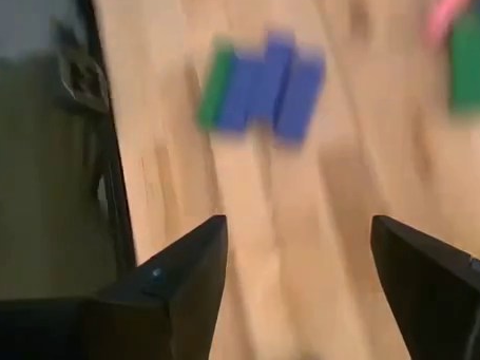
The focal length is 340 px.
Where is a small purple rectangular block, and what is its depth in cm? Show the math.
Pixel: (281, 46)
Opposite edges: (259, 74), (286, 81)
Size in the image = sqrt((286 - 259)^2 + (81 - 74)^2) = 28 px
Actual size ≈ 2.3 cm
Depth = focal length * actual size / size in the image = 340 * 2.3 / 28 = 27.9 cm
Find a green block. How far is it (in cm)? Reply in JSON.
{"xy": [215, 89], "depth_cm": 29.1}
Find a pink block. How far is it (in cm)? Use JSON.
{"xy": [454, 0], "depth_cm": 25.5}
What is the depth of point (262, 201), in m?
0.289
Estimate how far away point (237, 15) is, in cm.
30.9
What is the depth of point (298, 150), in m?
0.285
